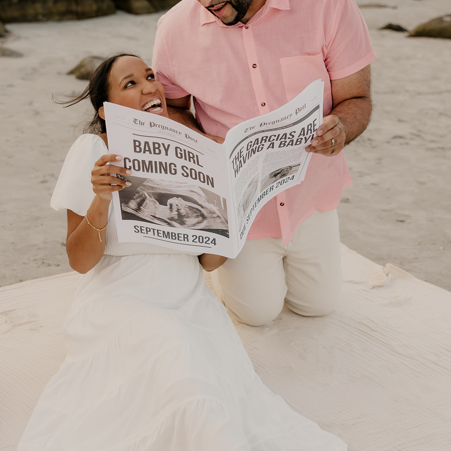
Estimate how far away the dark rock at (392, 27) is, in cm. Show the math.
Endpoints: (381, 27), (408, 31)
Actual size: about 33.0 cm
Size in pixels = sqrt((408 - 381)^2 + (31 - 27)^2) = 27 px
Focal length: about 730 px
Distance = focal length * actual size / size in pixels = 730 * 33.0 / 27 = 892.2 cm
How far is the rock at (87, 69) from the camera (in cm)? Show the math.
Endpoints: (76, 78), (102, 56)
Actual size: about 30.3 cm
Size in pixels = sqrt((102 - 76)^2 + (78 - 56)^2) = 34 px
Distance = focal length * actual size / size in pixels = 730 * 30.3 / 34 = 650.6 cm
